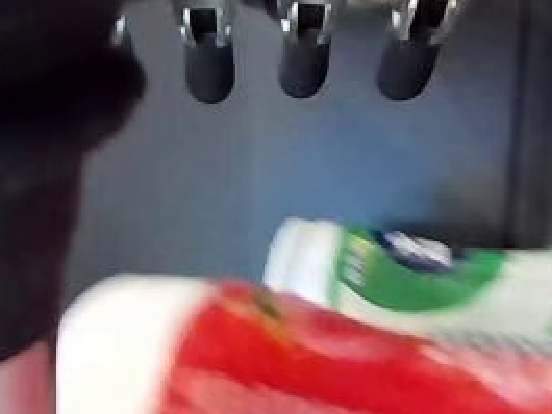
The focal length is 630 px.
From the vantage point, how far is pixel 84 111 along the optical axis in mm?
55

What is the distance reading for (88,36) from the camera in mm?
54

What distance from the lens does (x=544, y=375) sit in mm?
95

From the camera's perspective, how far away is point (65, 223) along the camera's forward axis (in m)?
0.061

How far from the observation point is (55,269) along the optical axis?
6.3cm
